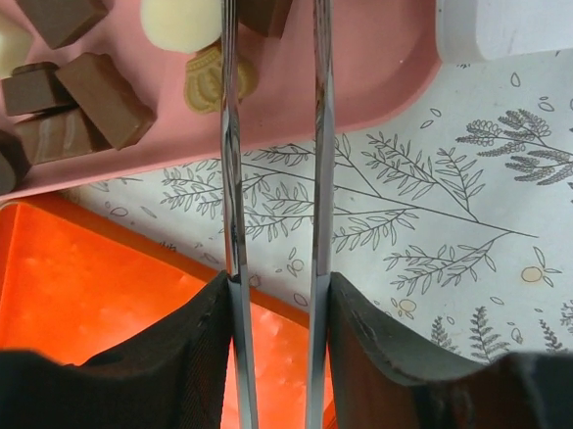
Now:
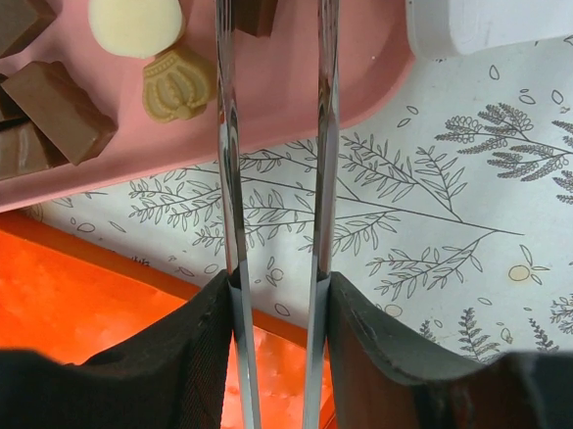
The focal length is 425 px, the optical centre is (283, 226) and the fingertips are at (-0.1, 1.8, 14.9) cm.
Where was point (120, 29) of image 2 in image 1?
[168, 26]
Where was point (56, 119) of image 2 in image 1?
[103, 106]
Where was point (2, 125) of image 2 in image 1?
[52, 111]
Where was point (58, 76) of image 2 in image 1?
[106, 67]
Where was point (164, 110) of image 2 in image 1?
[202, 102]
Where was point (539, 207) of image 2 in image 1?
[553, 210]
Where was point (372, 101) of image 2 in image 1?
[397, 102]
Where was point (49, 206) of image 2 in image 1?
[86, 189]
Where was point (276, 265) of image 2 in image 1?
[298, 256]
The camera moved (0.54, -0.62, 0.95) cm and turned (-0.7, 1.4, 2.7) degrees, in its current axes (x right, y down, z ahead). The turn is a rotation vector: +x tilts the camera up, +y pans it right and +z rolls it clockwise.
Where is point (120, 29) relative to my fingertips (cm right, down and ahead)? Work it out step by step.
Same point in image 1: (168, 26)
Lens distortion: small
Without the rotation = (168, 26) rotated by (0.7, -1.4, -2.7) degrees = (147, 24)
Parallax in x = 147 − 120 = 27 px
Pixels from centre = 147 − 283 = -136 px
Depth = (focal length × move right − pixels from centre × move ahead) ÷ parallax = (425 × 0.54 − (-136) × 0.95) ÷ 27 = (229.5 − (-129.2)) ÷ 27 = 358.7 ÷ 27 = 13.3 cm
Right of the camera = (x − centre x) × depth ÷ focal length = (120 − 283) × 13.3 ÷ 425 = -5.1 cm
Down from the camera = (y − centre y) × depth ÷ focal length = (29 − 226) × 13.3 ÷ 425 = -6.2 cm
From the fingertips = (right, down, depth) − fingertips = (-5.1, -6.2, 13.3) − (-0.1, 1.8, 14.9) = (-5.0, -8.0, -1.6) cm
If I closed now, would that point be between the fingertips? no
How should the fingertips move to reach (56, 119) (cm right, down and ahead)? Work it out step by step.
Same point in image 1: (103, 106)
Lens distortion: small
Without the rotation = (103, 106) rotated by (0.7, -1.4, -2.7) degrees = (84, 108)
Parallax in x = 84 − 56 = 28 px
Pixels from centre = 84 − 283 = -199 px
Depth = (focal length × move right − pixels from centre × move ahead) ÷ parallax = (425 × 0.54 − (-199) × 0.95) ÷ 28 = (229.5 − (-189.05)) ÷ 28 = 418.55 ÷ 28 = 14.9 cm
Right of the camera = (x − centre x) × depth ÷ focal length = (56 − 283) × 14.9 ÷ 425 = -8.0 cm
Down from the camera = (y − centre y) × depth ÷ focal length = (119 − 226) × 14.9 ÷ 425 = -3.8 cm
From the fingertips = (right, down, depth) − fingertips = (-8.0, -3.8, 14.9) − (-0.1, 1.8, 14.9) = (-7.9, -5.6, 0.0) cm
If I closed now, would that point be between the fingertips? no
